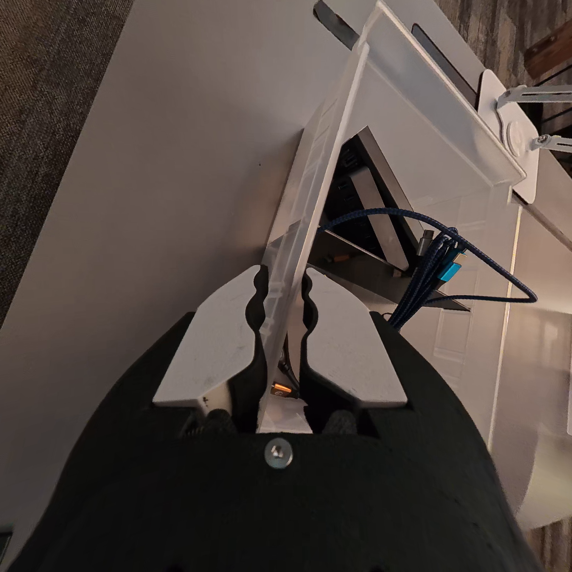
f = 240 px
How far away from the viewer does the surface at 274,279 sit (cm)? Digits only. Answer: 15.4
does the surface at 556,243 sit further than 25cm away from the lens
Write 1 for yes and 0 for no. Answer: 1
Please tell me the depth of the surface at 397,67 as seen from the camera. (in cm) Digits only. Answer: 18.1
Is the surface at 163,306 less than 7.5cm from the camera? Write 1 for yes and 0 for no. Answer: 0
Which of the surface at 219,327 and the surface at 353,87 is at the front, depth-wise? Answer: surface at 219,327
